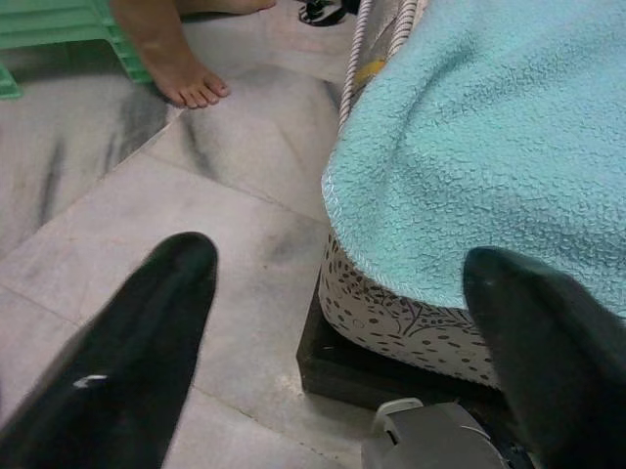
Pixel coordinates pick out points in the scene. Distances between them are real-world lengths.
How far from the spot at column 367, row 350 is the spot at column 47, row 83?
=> Approximately 89.2 centimetres.
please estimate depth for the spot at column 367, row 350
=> Approximately 32.5 centimetres.
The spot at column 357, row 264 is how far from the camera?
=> Approximately 14.8 centimetres.
